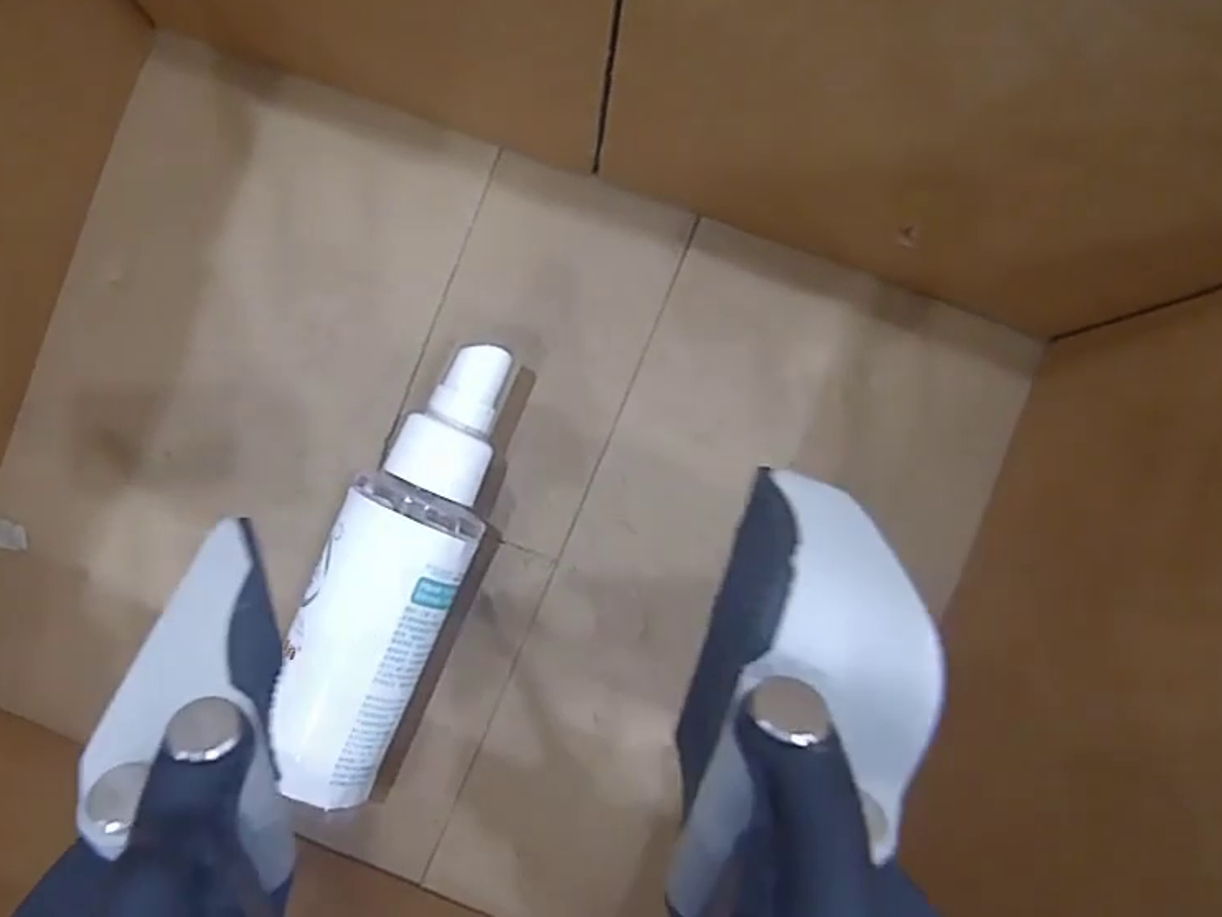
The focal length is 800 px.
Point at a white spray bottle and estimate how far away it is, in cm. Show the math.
Position in the image: (385, 630)
Opposite edges: (327, 542), (452, 597)
Span in the image = √((452 − 327)² + (597 − 542)²) = 137 px
Real span ≈ 3.6 cm
Depth = focal length × real span / span in the image = 800 × 3.6 / 137 = 21.0 cm
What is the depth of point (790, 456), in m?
0.235
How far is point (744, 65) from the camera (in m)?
0.155
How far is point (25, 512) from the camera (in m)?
0.243
